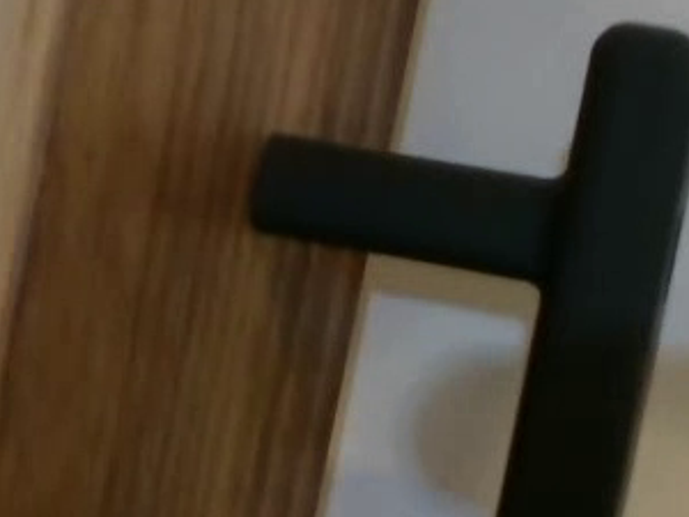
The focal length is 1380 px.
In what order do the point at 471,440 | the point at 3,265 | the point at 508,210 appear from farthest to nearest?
the point at 471,440
the point at 508,210
the point at 3,265

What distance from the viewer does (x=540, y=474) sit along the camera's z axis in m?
0.171

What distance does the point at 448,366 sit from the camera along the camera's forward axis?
255mm

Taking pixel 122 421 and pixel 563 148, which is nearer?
pixel 122 421

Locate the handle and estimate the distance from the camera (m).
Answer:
(598, 368), 0.171 m

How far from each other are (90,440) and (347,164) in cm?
5.1

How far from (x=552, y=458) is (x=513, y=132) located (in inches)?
3.87

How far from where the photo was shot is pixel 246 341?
21.6cm

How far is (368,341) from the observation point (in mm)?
260

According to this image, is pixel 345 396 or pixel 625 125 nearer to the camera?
pixel 625 125

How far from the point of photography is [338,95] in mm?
233

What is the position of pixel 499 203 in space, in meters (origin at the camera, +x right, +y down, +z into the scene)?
(0.021, -0.007, 0.184)

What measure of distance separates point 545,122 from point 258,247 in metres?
0.069

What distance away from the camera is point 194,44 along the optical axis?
0.185 meters

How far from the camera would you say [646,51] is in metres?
0.174

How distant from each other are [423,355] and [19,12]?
0.406 feet

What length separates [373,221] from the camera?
0.626 feet

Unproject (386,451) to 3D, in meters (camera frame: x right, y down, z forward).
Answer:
(0.008, 0.036, 0.257)
